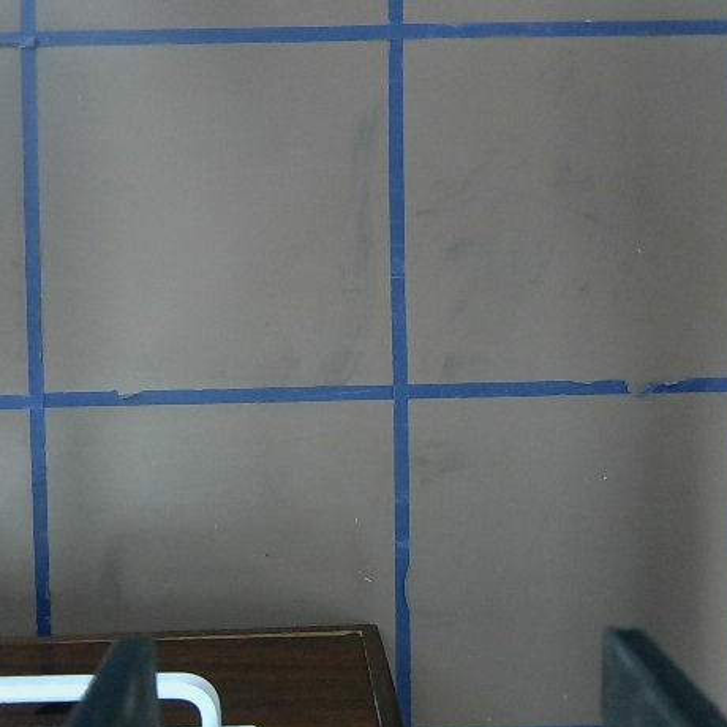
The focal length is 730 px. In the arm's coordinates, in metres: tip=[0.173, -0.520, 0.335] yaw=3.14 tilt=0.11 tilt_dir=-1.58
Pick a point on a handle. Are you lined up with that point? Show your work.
Handle: at (177, 686)
Spot straight below the gripper: (339, 473)
Gap right in the picture: about -0.079 m
Gap up in the picture: about -0.077 m
Picture right, in the arm's axes = (cos(yaw), sin(yaw)) = (cos(3.14), sin(3.14)) = (-1.000, 0.002)
Picture up, in the arm's axes = (-sin(yaw), cos(yaw)) = (-0.002, -1.000)
Move = gap right * picture right + gap up * picture up = -0.079 * (-1.000, 0.002) + (-0.077) * (-0.002, -1.000) = (0.079, 0.077) m
Target = tip + move = (0.173, -0.520) + (0.079, 0.077) = (0.252, -0.443) m
Length of the move = sqrt(0.079^2 + 0.077^2) = 0.110 m
Lined up (within 0.02 m)? 0.110 >= 0.02, so no
